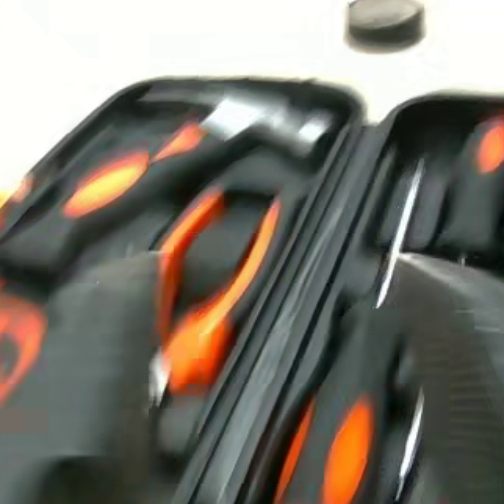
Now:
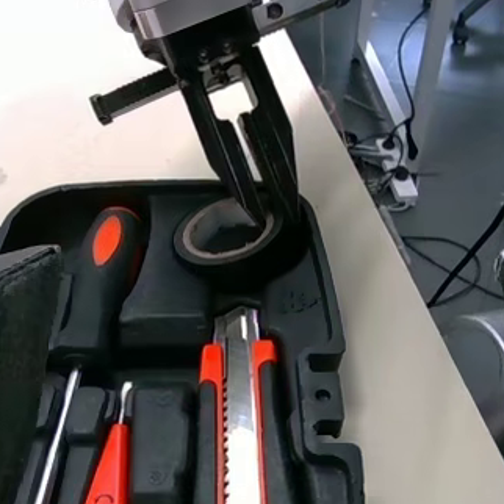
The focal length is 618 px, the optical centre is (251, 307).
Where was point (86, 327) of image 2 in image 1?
[473, 231]
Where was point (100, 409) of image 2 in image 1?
hidden
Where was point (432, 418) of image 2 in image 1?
out of view
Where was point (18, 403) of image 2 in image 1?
on the gripper
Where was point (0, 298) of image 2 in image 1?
on the gripper
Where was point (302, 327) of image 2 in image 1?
out of view
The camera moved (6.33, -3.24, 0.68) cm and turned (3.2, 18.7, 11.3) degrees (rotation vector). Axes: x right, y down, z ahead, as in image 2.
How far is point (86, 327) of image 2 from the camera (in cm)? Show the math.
In image 1: (473, 231)
Lens distortion: small
Corrected for the turn = (473, 231) rotated by (-3.2, -18.7, -11.3) degrees = (249, 249)
Parallax in x = 249 − 86 = 163 px
Pixels from centre = 249 − 251 = -2 px
Depth = (focal length × move right − pixels from centre × move ahead) ÷ parallax = (618 × 6.33 − (-2) × 0.68) ÷ 163 = (3911.94 − (-1.36)) ÷ 163 = 3913.3 ÷ 163 = 24.0 cm
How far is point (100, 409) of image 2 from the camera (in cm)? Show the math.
In image 1: hidden, so can't triangulate
Estimated depth ≈ 21.4 cm
